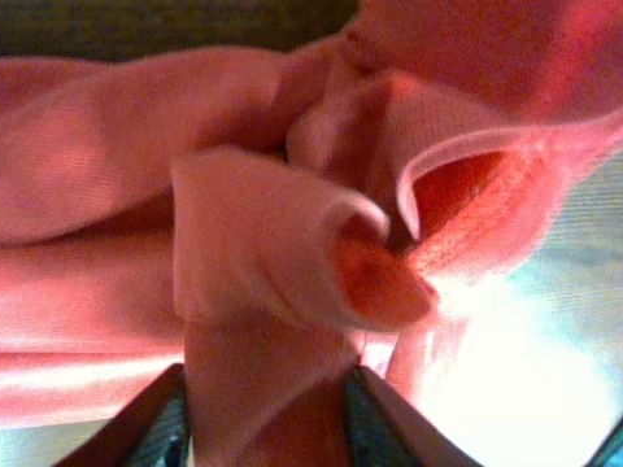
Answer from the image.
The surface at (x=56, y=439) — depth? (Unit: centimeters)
Roughly 16.8 centimeters.
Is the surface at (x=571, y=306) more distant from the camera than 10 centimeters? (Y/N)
Y.
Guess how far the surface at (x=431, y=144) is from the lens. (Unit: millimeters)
97 millimeters from the camera.
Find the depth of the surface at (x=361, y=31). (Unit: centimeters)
About 9.9 centimeters from the camera.
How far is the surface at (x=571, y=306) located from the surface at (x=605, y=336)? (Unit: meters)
About 0.056 meters apart.
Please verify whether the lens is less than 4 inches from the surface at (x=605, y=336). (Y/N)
N.
